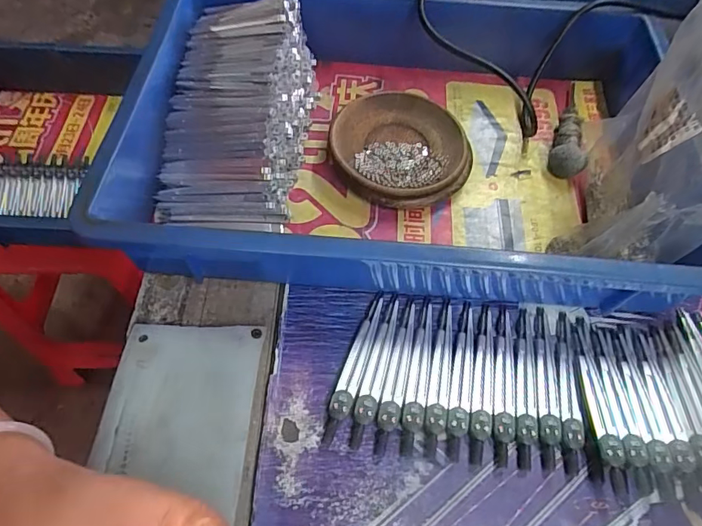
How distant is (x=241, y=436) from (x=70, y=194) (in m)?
0.44

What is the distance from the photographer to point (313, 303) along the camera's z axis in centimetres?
35.3

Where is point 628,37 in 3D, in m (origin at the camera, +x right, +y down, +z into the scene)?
(0.250, -0.204, 0.422)

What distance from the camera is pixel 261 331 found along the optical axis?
13.12 inches

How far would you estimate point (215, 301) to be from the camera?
0.35m

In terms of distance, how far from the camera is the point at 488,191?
15.92 inches

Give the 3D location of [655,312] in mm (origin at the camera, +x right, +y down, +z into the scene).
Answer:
(230, 38, 353)

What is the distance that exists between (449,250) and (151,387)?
214mm

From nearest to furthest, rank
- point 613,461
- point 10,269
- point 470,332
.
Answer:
1. point 613,461
2. point 470,332
3. point 10,269

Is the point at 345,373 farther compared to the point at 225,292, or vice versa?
the point at 225,292

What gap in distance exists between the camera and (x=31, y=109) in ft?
2.13

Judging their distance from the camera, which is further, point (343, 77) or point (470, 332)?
point (343, 77)

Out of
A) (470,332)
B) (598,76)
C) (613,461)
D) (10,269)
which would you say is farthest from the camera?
(10,269)

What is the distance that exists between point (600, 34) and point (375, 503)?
443mm

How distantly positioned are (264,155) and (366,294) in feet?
0.42

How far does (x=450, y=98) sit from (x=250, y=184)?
224 millimetres

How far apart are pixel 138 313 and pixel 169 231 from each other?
0.09 metres

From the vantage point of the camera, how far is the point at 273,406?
0.31 metres

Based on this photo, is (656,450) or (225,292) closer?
(656,450)

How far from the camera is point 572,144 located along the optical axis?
40.4 centimetres

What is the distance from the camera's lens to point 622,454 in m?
0.29

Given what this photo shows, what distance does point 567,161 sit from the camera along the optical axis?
1.301 feet

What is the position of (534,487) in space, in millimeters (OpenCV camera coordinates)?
(116, 142, 295)
